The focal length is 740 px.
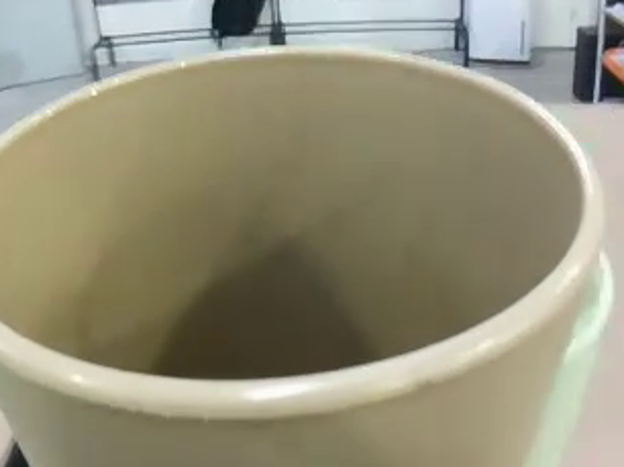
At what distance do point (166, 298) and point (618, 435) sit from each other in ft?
1.042

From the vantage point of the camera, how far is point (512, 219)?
105 mm

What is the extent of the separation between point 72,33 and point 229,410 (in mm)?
4175

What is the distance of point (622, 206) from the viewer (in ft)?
1.902

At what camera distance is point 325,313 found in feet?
0.459

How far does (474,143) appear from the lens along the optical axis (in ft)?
0.359

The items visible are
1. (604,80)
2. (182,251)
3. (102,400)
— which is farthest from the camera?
(604,80)

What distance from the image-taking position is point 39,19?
380.1 cm

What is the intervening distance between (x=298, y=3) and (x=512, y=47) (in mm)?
1162

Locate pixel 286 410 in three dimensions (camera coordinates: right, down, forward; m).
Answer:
(-0.002, 0.015, 0.059)

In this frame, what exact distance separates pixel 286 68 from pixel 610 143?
0.651 m

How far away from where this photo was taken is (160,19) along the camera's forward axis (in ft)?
12.943

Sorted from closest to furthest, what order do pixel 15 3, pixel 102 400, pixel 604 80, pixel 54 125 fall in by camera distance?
pixel 102 400, pixel 54 125, pixel 604 80, pixel 15 3

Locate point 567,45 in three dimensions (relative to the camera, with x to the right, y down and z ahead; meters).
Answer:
(1.446, -1.063, 3.927)

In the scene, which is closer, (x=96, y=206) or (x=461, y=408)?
(x=461, y=408)

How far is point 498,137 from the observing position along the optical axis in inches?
4.13

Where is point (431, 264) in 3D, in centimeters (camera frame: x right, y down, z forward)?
(2.0, 0.5, 12.4)

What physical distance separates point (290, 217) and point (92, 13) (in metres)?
4.091

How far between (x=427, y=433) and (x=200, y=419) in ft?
0.069

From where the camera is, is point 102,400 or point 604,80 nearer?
point 102,400

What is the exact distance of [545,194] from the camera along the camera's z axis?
9.7 cm

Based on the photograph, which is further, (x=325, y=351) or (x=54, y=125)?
(x=325, y=351)

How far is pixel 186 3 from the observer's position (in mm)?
3898
